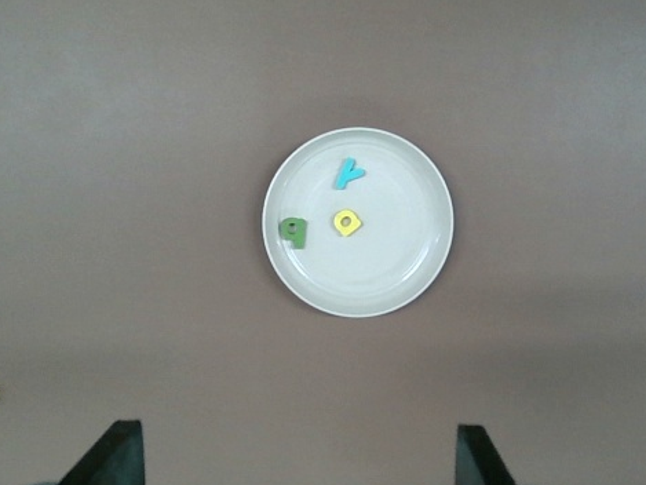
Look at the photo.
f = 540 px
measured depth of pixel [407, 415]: 0.60 m
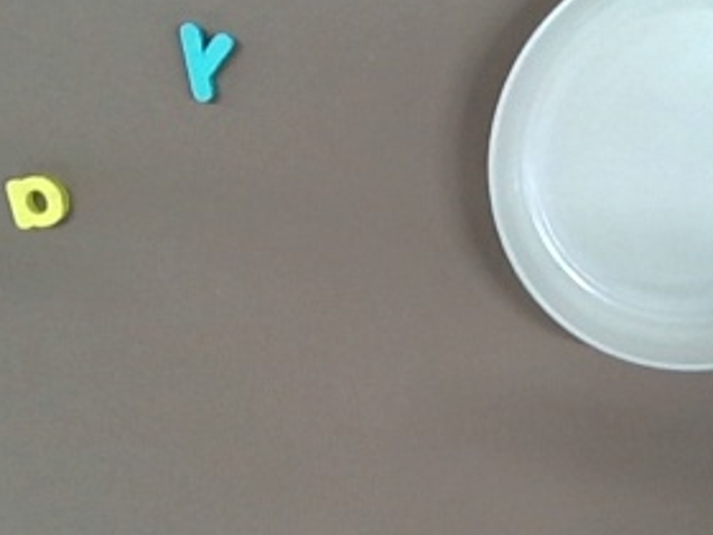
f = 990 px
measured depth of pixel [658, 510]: 0.51 m
